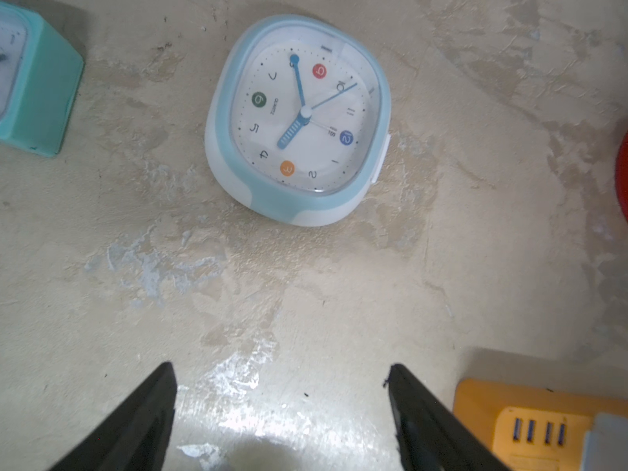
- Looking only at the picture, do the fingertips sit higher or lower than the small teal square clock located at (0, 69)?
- Lower
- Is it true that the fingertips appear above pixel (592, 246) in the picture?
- No
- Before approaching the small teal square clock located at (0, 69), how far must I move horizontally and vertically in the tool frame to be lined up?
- Left 13.4 cm; up 9.4 cm
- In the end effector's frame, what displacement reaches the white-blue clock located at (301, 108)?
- Right 0.8 cm; up 7.8 cm; forward 8.8 cm
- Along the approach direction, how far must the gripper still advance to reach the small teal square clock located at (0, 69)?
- 8.0 cm
